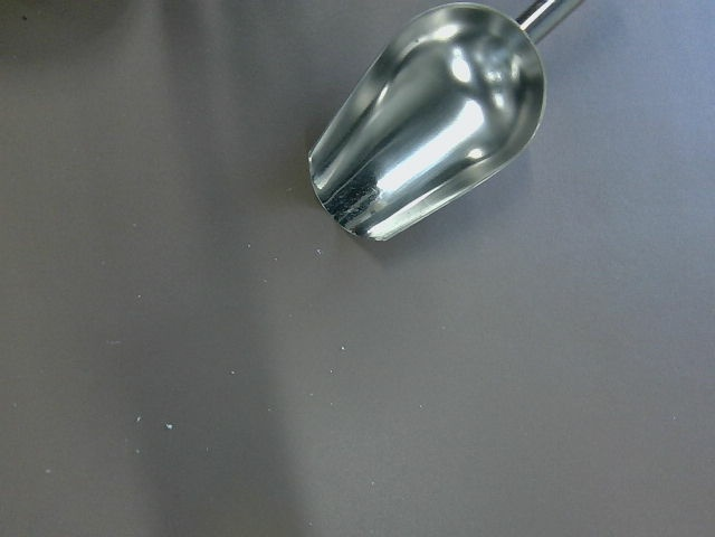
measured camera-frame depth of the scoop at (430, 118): 0.304 metres
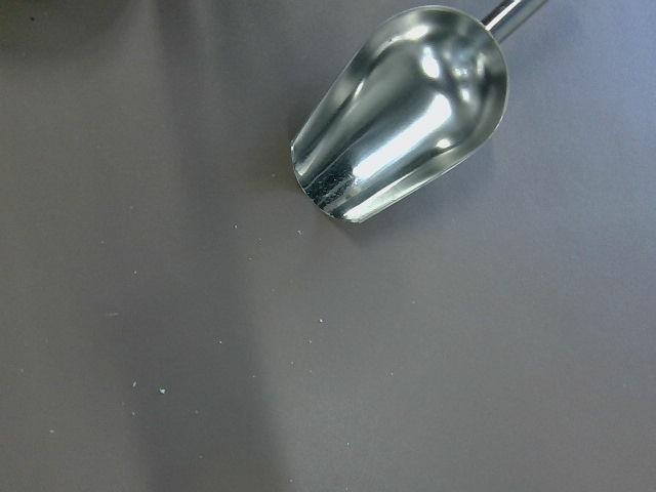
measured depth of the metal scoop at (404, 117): 0.305 metres
